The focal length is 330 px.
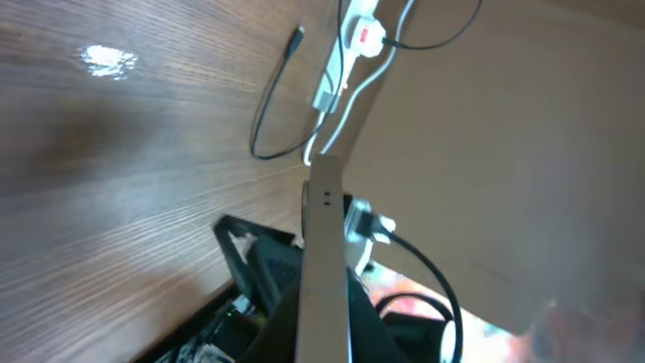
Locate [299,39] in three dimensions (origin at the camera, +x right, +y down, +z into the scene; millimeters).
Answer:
(-27, -163, 372)

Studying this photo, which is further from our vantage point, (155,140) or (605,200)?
(605,200)

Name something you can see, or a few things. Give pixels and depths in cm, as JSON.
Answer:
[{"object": "charger", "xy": [295, 37], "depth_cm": 36.5}, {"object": "phone", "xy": [325, 263], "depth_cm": 8.0}, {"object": "socket", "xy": [365, 36], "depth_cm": 44.6}]

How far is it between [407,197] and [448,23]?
1.474ft

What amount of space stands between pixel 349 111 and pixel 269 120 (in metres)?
0.335

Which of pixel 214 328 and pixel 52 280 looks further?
pixel 214 328

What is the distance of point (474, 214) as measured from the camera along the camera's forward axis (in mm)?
859

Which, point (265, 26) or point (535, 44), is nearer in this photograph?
point (265, 26)

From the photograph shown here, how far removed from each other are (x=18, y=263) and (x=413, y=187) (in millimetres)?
821

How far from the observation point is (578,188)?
0.769 metres

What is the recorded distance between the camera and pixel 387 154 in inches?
35.45

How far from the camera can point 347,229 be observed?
0.885 feet

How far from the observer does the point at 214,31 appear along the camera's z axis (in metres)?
0.257

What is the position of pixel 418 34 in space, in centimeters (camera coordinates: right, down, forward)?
(24.0, -37.1, 81.7)

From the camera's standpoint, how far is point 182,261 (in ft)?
1.256

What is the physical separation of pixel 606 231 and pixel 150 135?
97.1 centimetres

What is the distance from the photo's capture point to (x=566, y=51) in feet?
2.392

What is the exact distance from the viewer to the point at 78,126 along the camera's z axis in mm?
195
